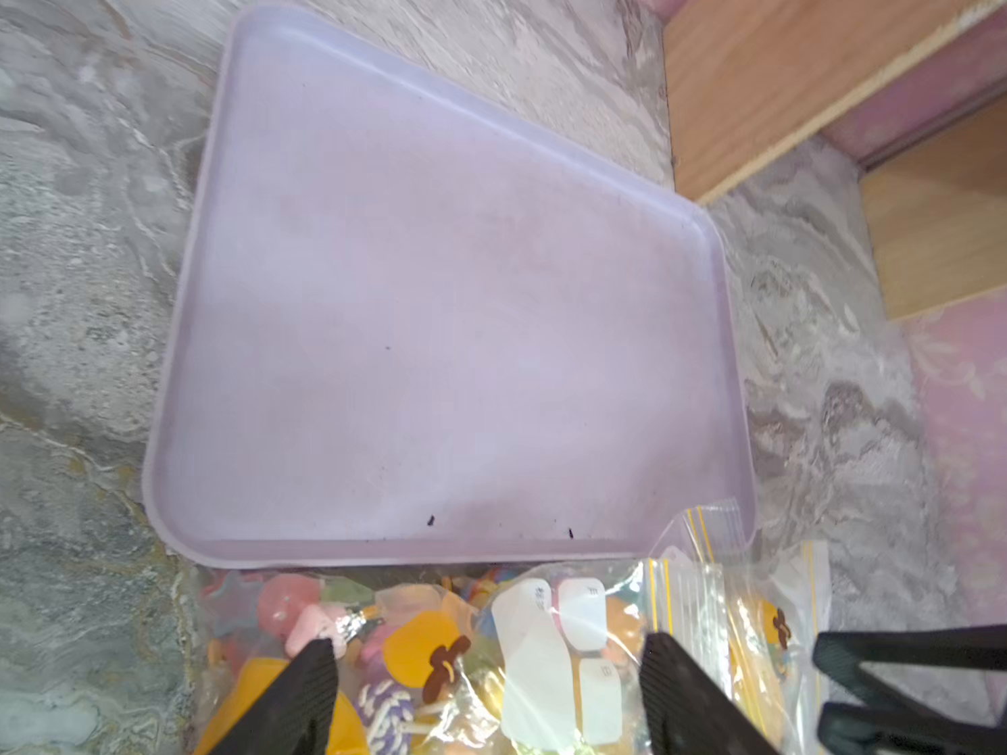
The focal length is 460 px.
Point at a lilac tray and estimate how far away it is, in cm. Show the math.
Pixel: (453, 378)
Edges: (438, 79), (450, 561)
Span in pixels = √((450 - 438)² + (561 - 79)²) = 482 px
True span ≈ 27.1 cm
Distance from the camera = focal length × true span / span in pixels = 460 × 27.1 / 482 = 25.9 cm
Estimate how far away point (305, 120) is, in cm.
24.2
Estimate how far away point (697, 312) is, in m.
0.38
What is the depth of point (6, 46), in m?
0.19
